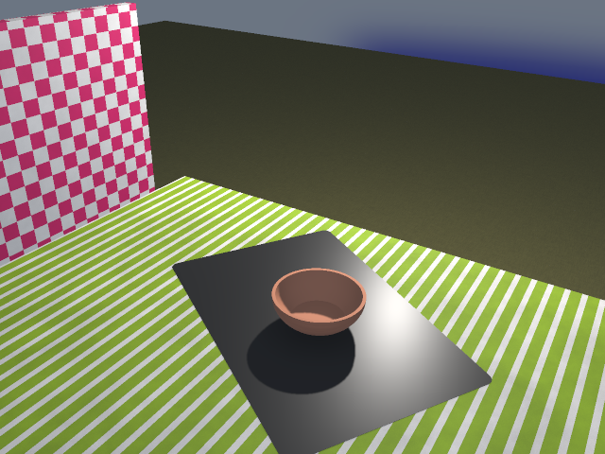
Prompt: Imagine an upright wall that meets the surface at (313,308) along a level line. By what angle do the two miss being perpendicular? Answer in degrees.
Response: 0 deg.

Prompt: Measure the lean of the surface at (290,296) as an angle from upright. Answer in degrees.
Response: 40 deg.

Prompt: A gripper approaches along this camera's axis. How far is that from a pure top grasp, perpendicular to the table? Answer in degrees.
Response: 62 deg.

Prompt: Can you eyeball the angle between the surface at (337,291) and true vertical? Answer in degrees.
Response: 37 deg.

